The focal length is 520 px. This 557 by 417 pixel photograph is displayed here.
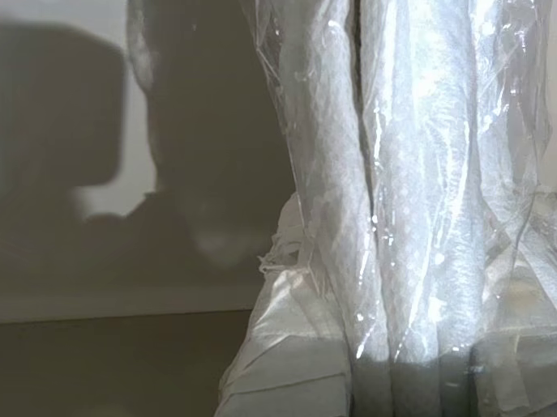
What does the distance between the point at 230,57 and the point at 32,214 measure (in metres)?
0.249

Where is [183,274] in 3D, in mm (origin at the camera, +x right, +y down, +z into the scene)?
(-102, 73, 607)

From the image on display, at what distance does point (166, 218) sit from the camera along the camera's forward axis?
58.1cm

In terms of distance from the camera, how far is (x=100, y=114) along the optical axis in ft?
1.738

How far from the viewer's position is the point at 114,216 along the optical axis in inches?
22.31

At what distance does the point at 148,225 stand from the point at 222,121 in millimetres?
135

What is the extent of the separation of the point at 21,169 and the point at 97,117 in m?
0.086

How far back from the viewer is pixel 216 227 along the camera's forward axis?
23.49 inches

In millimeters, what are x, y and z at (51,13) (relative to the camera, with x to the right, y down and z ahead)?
(-195, -171, 492)

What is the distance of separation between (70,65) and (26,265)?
0.207 metres

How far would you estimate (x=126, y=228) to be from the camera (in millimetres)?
575

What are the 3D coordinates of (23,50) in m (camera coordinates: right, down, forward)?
(-0.220, -0.139, 0.497)

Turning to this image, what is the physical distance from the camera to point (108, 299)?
1.952 feet

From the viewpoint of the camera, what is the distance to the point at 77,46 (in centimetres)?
50.5

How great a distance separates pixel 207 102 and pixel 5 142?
0.613ft

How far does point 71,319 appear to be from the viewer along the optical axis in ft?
1.922

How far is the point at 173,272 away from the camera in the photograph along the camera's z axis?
0.603 meters
